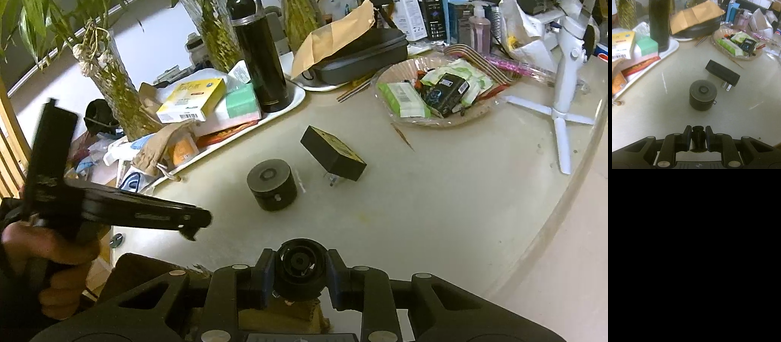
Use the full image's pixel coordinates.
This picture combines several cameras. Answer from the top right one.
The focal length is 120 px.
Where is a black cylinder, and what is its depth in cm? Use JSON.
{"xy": [703, 96], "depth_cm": 24.2}
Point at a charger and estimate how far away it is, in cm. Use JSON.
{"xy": [723, 75], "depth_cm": 28.2}
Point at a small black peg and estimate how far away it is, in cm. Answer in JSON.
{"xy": [698, 139], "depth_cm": 13.6}
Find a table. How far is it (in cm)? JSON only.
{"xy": [643, 116], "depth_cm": 24.4}
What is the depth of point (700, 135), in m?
0.138
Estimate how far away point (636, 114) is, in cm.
24.3
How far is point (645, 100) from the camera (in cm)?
26.8
